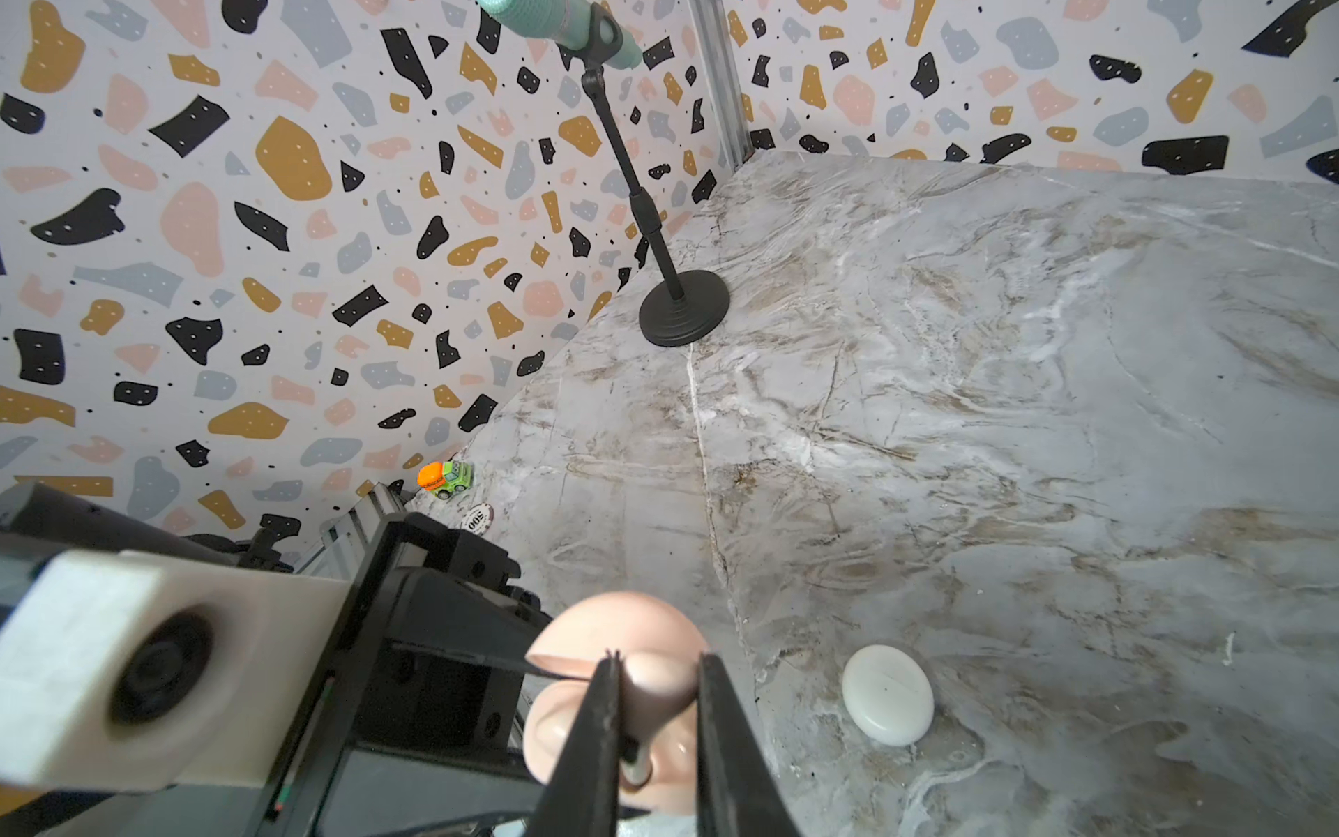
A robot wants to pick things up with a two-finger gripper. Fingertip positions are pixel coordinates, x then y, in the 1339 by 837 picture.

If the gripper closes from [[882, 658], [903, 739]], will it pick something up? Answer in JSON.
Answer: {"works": false, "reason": "too_narrow"}

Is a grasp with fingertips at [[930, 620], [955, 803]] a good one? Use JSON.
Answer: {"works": false, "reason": "slips"}

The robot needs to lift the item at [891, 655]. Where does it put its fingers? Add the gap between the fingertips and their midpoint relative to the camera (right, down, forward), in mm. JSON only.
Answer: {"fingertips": [[827, 686], [952, 709]], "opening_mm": 69, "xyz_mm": [140, 163, 288]}

